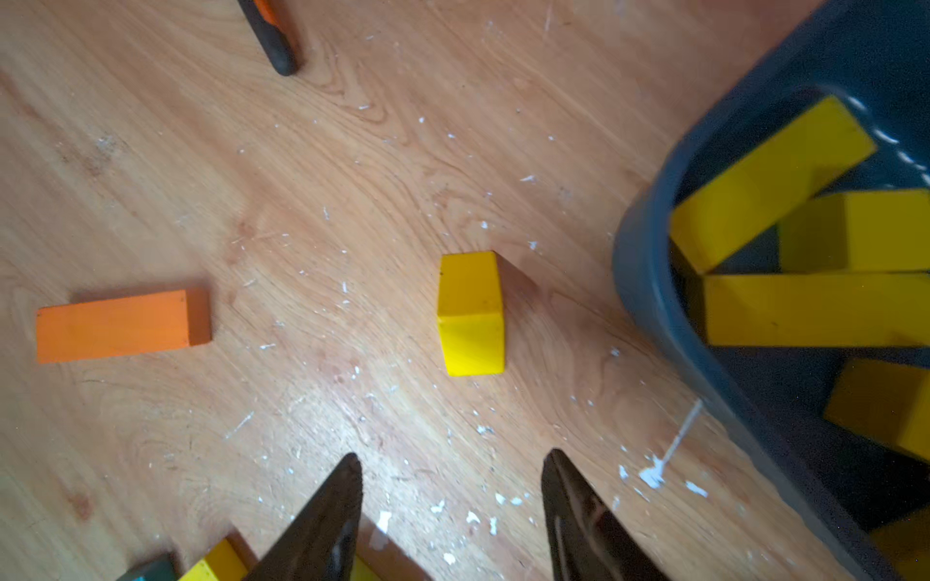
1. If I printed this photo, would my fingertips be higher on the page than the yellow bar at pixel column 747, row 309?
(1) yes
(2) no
2
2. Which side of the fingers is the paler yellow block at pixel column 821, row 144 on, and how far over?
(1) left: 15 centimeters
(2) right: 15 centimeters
2
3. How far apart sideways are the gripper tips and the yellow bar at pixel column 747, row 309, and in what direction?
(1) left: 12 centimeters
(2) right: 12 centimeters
2
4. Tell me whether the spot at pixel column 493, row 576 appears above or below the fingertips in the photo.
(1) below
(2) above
1
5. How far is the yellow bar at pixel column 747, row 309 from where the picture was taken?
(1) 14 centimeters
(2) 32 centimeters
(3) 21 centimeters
1
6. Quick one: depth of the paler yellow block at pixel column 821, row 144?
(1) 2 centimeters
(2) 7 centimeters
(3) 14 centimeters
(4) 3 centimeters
3
